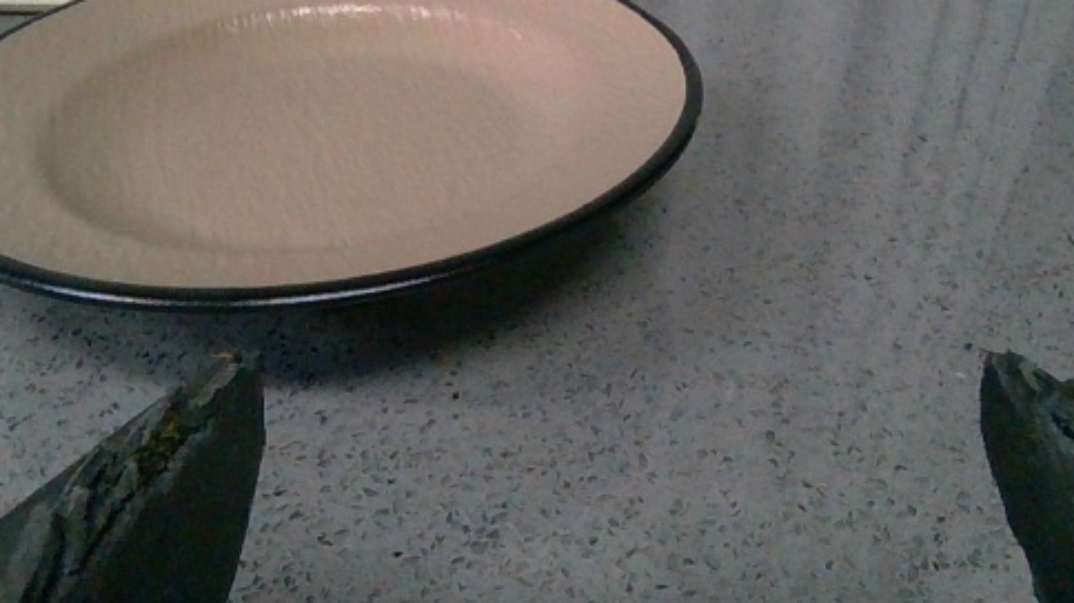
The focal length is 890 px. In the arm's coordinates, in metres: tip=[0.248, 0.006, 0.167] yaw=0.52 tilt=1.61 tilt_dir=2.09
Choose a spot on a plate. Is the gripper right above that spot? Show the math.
Plate: pixel (298, 116)
Spot straight below the gripper: below the image
Error right in the image ≈ -0.090 m
Error up in the image ≈ 0.201 m
Image right, in the arm's axes = (cos(yaw), sin(yaw)) = (cos(0.52), sin(0.52)) = (0.868, 0.497)
Image up, in the arm's axes = (-sin(yaw), cos(yaw)) = (-0.497, 0.868)
Move = error right · image right + error up · image up = -0.090 · (0.868, 0.497) + 0.201 · (-0.497, 0.868) = (-0.178, 0.130) m
Target = tip + move = (0.248, 0.006) + (-0.178, 0.130) = (0.070, 0.136) m
Length of the move = √((-0.178)² + 0.130²) = 0.220 m
Lined up (within 0.02 m)? 0.220 ≥ 0.02, so no
